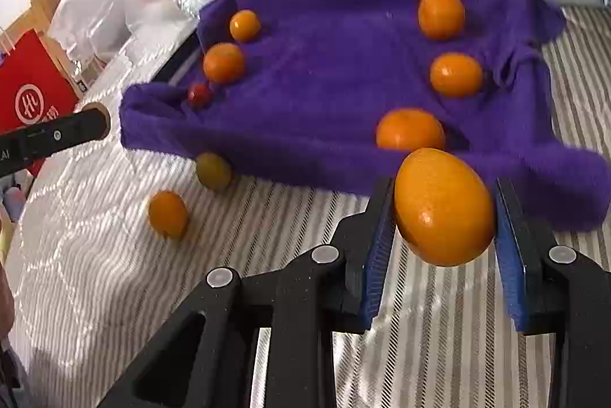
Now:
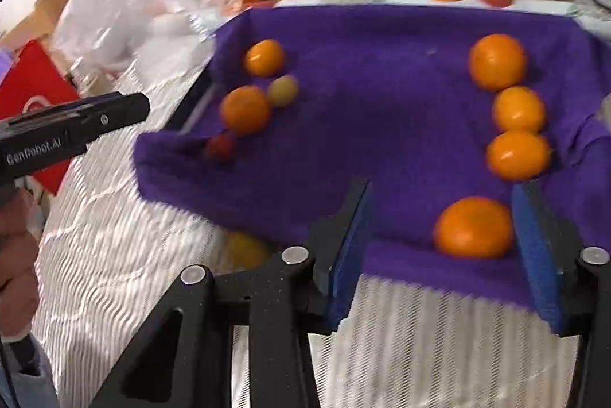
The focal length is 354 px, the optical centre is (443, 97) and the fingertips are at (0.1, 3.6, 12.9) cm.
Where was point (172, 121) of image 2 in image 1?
[160, 75]
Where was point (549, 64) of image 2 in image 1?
[490, 16]
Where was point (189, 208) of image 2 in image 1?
[167, 147]
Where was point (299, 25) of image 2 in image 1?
out of view
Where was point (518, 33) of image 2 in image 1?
out of view
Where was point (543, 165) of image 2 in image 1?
[477, 83]
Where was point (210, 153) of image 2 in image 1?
[192, 99]
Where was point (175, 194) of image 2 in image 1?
[157, 136]
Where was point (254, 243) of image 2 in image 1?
[216, 159]
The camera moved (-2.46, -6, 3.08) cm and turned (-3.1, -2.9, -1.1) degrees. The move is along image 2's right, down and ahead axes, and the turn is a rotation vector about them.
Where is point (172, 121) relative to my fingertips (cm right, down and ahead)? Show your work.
In image 1: (160, 75)
Lens distortion: too large to triangulate
Depth by eye ≈ 23.7 cm
Right of the camera ≈ -23.1 cm
Down from the camera ≈ 2.1 cm
From the fingertips = (right, down, depth) - fingertips = (-23.1, 2.1, 23.7) - (0.1, 3.6, 12.9) = (-23.2, -1.5, 10.8) cm
If I closed now, would that point be between the fingertips? no
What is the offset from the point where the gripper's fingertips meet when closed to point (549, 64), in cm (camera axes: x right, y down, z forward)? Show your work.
In image 1: (490, 16)
Lens distortion: small
Corrected for the turn = (490, 16) rotated by (3.1, 2.9, 1.1) degrees = (511, -4)
Shift in y = -4 - 64 = -68 px
Pixels from centre = -4 - 97 = -101 px
Depth = (focal length · move down - pixels from centre · move ahead) / shift = (354 · (-6) - (-101) · 3.08) / (-68) = (-2124 - (-311.08)) / (-68) = -1812.92 / (-68) = 26.7 cm
Right of the camera ≈ 8.3 cm
Down from the camera ≈ -2.6 cm
From the fingertips = (right, down, depth) - fingertips = (8.3, -2.6, 26.7) - (0.1, 3.6, 12.9) = (8.2, -6.2, 13.8) cm
If I closed now, would that point be between the fingertips? no
